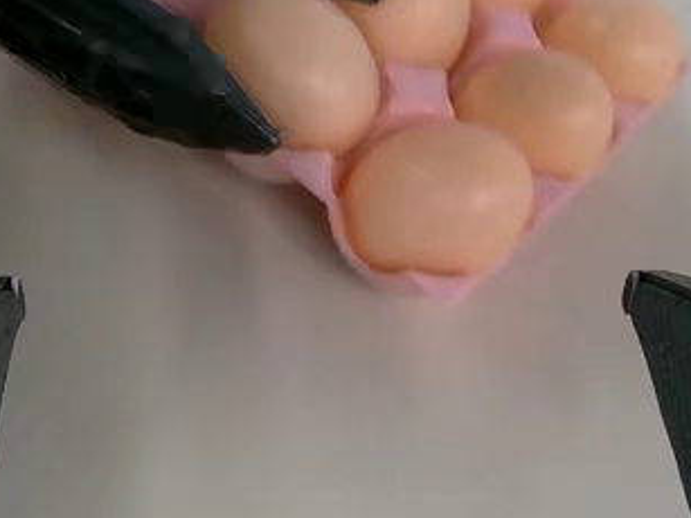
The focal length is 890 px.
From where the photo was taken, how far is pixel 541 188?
0.222m

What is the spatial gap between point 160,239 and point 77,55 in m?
0.068

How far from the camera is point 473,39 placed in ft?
0.828

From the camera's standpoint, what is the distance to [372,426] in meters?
0.209

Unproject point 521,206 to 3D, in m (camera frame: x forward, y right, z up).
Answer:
(0.206, 0.040, 0.012)

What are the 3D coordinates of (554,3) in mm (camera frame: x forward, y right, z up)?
(273, 64, 79)

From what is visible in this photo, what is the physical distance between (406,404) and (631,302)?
0.114 meters

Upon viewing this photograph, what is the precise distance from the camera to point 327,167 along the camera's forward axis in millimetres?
209

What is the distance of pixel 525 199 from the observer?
0.677 feet

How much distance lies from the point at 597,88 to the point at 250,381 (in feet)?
0.377

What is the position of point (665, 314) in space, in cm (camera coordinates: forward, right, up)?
(9.8, 3.4, -0.6)

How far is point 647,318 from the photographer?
0.335 feet

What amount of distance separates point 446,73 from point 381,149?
0.172ft

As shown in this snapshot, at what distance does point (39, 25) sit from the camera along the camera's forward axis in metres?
0.168

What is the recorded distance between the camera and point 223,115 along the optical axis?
17.6 centimetres

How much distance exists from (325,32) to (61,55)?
0.067 meters

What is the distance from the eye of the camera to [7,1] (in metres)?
0.167
